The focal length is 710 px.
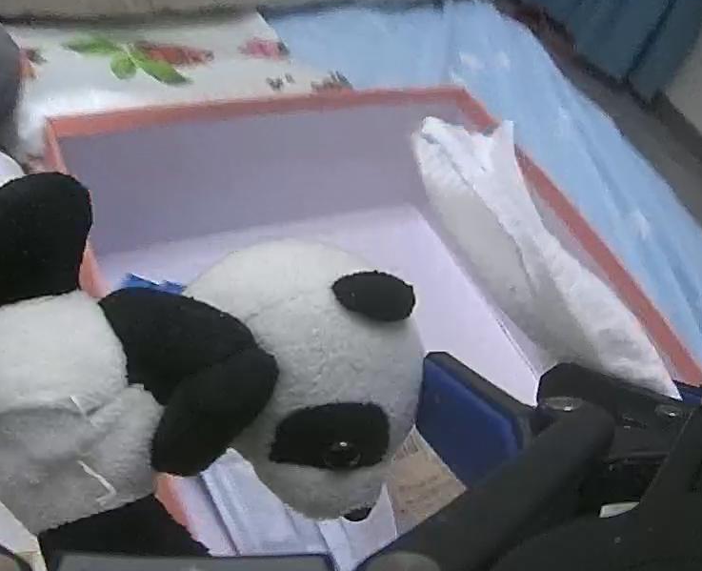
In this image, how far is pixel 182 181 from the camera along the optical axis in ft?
1.43

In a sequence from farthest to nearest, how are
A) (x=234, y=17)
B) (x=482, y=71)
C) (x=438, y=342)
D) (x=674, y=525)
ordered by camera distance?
(x=482, y=71)
(x=234, y=17)
(x=438, y=342)
(x=674, y=525)

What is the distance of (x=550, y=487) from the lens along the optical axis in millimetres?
83

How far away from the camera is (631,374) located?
0.613 ft

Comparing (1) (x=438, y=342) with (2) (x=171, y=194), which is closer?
(2) (x=171, y=194)

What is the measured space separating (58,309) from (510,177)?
12.8 cm

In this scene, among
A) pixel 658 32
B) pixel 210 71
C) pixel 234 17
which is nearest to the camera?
pixel 210 71

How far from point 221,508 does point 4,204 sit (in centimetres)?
25.4

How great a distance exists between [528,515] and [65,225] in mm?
107

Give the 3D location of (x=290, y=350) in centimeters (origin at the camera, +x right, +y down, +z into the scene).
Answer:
(-1.1, 1.2, 13.2)

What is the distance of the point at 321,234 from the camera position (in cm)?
52.9

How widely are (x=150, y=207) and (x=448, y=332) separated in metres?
0.23

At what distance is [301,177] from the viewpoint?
0.49m

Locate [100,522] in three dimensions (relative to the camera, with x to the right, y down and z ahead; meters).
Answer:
(-0.045, 0.046, 0.124)

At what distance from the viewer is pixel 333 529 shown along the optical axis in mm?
345

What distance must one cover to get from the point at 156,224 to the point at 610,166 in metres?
0.51

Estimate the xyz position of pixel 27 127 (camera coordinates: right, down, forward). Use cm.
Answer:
(-23.3, -11.3, 46.9)

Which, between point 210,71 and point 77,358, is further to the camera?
point 210,71

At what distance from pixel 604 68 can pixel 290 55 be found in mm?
1851

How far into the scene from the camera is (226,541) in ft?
1.14

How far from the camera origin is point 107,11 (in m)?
0.59

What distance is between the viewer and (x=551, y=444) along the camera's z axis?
0.308 feet

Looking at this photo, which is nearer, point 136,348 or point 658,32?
point 136,348
